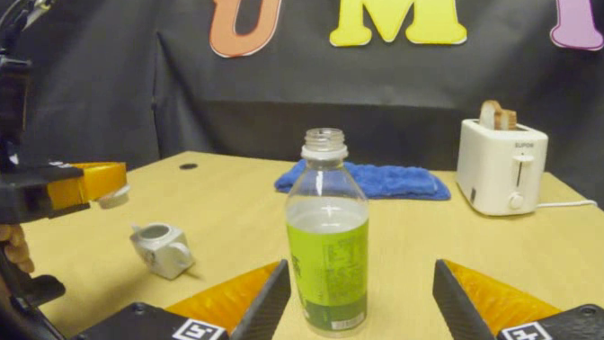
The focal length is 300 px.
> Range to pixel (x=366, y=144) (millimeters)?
737 millimeters
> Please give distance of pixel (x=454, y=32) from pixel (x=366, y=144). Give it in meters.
0.394 meters
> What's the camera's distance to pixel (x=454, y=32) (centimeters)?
53.5 centimeters
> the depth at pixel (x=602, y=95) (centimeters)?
35.9 centimeters
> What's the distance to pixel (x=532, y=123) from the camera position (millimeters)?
501 millimeters
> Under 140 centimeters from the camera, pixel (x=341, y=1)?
yep
